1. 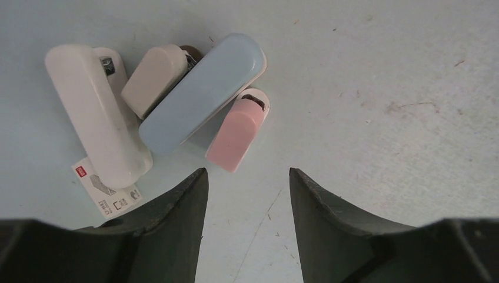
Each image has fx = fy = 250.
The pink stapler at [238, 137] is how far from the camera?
6.4 inches from the camera.
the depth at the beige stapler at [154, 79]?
Depth: 6.3 inches.
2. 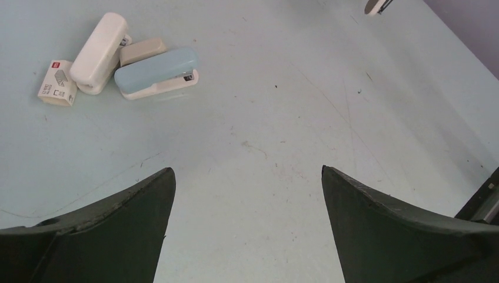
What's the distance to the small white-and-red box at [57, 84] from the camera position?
Depth: 11.9 inches.
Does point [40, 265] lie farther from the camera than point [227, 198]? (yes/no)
No.
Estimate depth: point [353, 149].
Approximately 15.7 inches.
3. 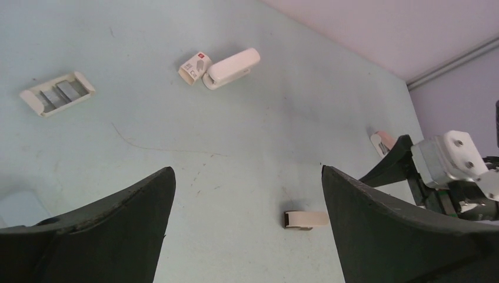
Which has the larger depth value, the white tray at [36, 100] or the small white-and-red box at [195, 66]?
The small white-and-red box is the more distant one.
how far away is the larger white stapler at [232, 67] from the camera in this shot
It's 15.9 inches away.
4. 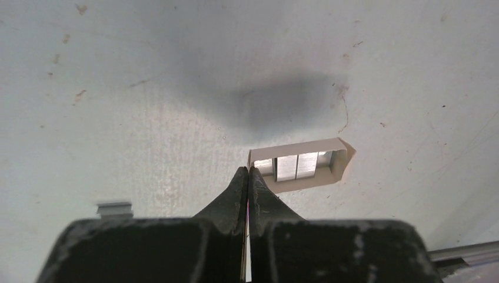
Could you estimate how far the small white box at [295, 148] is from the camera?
Somewhere near 5.8 inches.
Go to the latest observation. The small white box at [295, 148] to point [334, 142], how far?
0.9 inches or so.
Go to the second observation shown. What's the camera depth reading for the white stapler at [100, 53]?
Roughly 12.1 inches.
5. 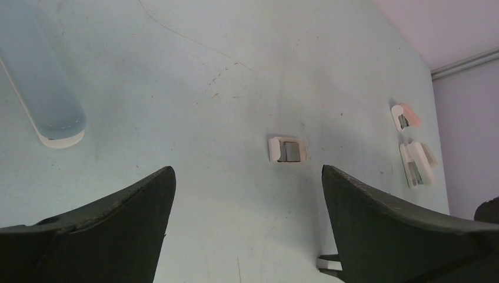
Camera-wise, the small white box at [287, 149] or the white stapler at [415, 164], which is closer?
The closer one is the small white box.
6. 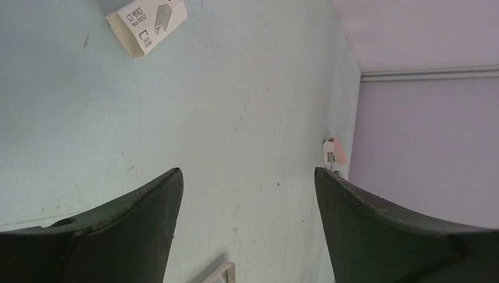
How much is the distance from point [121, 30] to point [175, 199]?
approx 4.7 inches
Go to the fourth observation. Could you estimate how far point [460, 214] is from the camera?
Its depth is about 13.9 inches.
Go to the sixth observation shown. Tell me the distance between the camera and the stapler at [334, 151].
22.0 inches or so.
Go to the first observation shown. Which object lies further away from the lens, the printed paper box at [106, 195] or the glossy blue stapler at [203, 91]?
The printed paper box is further.
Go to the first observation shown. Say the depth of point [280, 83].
Somewhere near 7.9 inches.
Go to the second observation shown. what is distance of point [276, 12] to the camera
18.5 inches, roughly.
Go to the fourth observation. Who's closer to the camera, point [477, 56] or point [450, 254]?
Point [477, 56] is in front.
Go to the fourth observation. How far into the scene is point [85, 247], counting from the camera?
It's 1.2 inches away.
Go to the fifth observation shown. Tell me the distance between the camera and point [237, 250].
11.0 inches from the camera.
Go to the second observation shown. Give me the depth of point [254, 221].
Estimated at 12.6 inches.
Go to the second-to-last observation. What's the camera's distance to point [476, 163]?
Point [476, 163] sits about 28.3 inches away.
